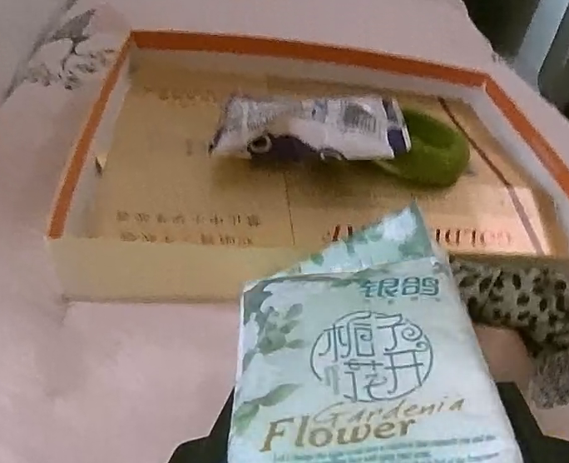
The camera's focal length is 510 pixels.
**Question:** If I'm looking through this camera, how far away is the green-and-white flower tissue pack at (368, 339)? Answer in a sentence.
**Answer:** It's about 10 cm away.

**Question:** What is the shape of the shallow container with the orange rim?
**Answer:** Rectangular

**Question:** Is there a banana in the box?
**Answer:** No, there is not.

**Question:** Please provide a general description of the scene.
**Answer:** A pale green and white packet printed with the words "Gardenia Flower" is in the foreground, in front of a shallow tan box with an orange rim. Inside the box are a small white and dark purple packet and a green ring-like object. The box rests on a pale surface, and a grey item with dark spots is visible at the right.

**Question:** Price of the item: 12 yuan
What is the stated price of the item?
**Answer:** The stated price is 12 yuan.

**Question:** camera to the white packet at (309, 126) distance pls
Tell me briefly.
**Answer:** 27 cm or so.

